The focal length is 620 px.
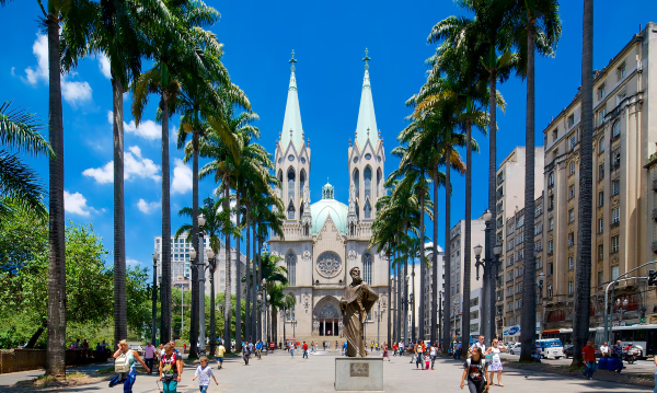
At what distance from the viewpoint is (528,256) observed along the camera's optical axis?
26219mm

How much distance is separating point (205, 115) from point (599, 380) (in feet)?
71.9

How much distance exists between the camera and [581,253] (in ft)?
70.9

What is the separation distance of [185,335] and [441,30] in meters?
58.8

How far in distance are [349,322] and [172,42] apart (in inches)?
624

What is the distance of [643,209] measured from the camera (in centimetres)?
4519

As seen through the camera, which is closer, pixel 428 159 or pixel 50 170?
pixel 50 170

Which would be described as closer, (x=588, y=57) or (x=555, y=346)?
(x=588, y=57)

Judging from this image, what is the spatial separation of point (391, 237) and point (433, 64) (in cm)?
3336

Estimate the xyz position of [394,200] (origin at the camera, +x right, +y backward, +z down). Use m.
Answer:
(6.19, -58.03, 0.41)

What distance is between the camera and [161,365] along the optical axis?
13305 mm

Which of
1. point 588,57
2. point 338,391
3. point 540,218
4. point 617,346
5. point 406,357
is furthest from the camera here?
point 540,218

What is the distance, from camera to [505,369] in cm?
2477

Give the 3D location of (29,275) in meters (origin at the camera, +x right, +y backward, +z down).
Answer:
(-15.59, -32.31, 4.10)

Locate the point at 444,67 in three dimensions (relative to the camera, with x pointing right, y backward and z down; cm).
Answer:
(637, -3422, -712)

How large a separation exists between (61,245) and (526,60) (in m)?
23.0

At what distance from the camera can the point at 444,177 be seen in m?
48.5

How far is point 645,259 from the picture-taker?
44000 mm

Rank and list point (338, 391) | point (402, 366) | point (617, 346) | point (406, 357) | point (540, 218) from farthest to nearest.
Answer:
point (540, 218) > point (406, 357) > point (402, 366) > point (617, 346) > point (338, 391)

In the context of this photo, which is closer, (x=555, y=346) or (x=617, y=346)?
(x=617, y=346)

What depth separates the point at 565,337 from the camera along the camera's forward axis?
171 ft

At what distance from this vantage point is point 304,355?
1954 inches

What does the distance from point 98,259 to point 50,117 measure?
19.5 metres
